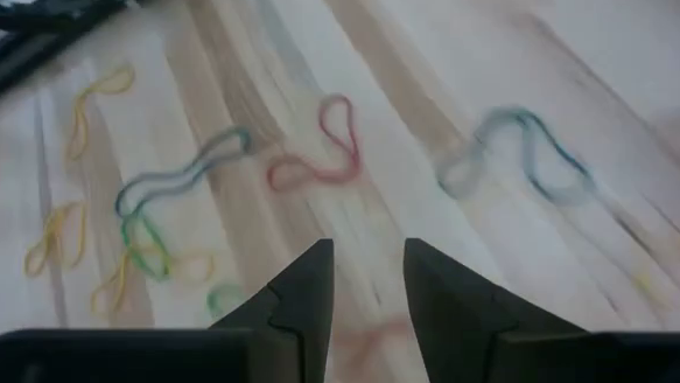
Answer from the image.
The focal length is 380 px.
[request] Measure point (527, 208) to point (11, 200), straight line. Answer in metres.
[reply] 0.525 meters.
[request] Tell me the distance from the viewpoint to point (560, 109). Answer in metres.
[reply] 0.271 meters.
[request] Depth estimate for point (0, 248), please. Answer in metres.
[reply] 0.401 meters.
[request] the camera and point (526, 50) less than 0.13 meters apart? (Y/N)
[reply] N.
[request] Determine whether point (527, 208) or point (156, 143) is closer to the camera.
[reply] Point (527, 208).
